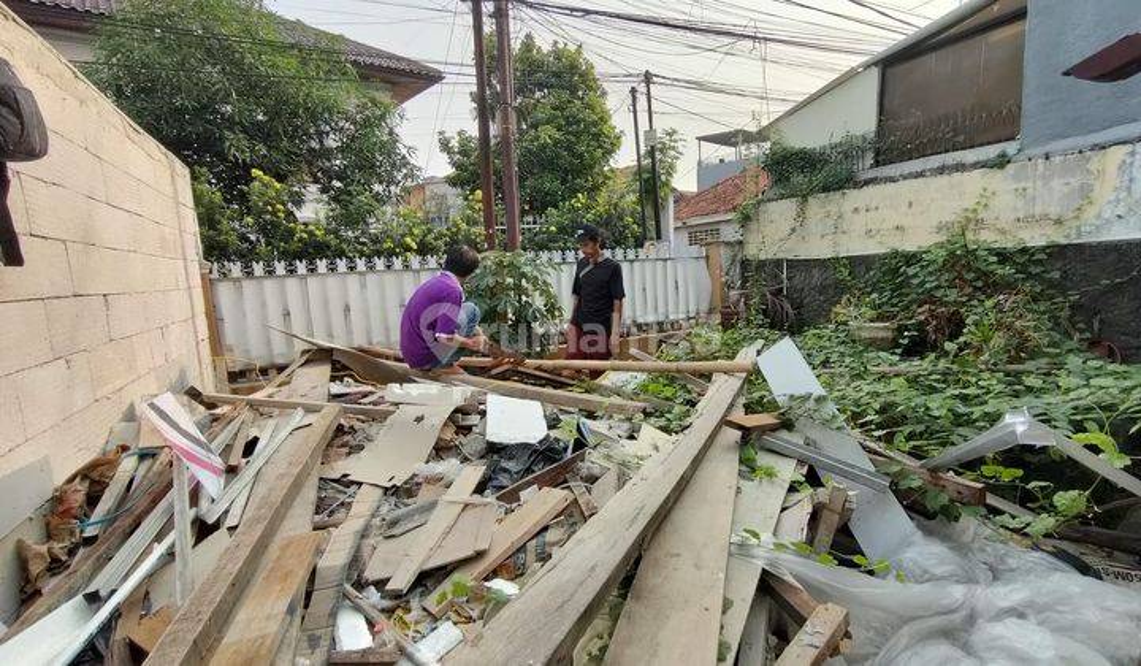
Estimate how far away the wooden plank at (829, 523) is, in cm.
221.1
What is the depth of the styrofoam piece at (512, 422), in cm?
294.3
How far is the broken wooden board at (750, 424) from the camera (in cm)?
280.1
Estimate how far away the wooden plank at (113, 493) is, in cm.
211.9
